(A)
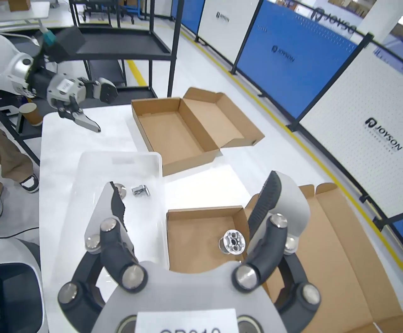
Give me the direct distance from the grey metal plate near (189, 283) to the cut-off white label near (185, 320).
11 millimetres
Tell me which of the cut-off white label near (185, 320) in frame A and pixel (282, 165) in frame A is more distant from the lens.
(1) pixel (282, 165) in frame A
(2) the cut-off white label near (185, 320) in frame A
(1)
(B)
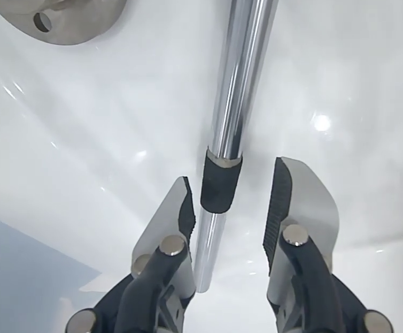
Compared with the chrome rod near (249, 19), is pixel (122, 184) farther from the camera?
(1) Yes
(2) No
(1)
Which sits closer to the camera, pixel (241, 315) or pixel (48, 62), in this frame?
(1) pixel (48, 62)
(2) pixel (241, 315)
(1)
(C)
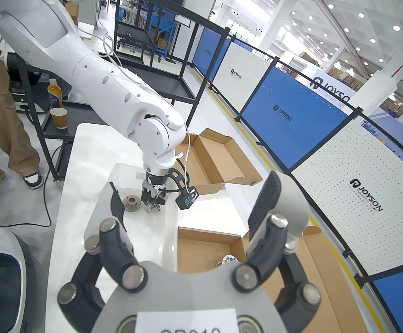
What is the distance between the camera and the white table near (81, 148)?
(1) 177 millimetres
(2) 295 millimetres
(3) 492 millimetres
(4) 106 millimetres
(3)
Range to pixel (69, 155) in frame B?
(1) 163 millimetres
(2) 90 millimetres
(1)
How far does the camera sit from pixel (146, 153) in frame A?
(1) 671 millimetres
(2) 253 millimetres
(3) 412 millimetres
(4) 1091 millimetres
(3)
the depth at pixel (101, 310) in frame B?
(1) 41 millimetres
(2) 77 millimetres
(2)
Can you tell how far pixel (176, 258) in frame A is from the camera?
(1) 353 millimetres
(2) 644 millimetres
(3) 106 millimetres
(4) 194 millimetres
(1)
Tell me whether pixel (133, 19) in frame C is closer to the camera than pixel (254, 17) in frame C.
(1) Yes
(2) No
(1)
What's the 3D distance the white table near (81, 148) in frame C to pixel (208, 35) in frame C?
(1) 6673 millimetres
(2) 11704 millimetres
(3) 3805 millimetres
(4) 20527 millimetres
(3)
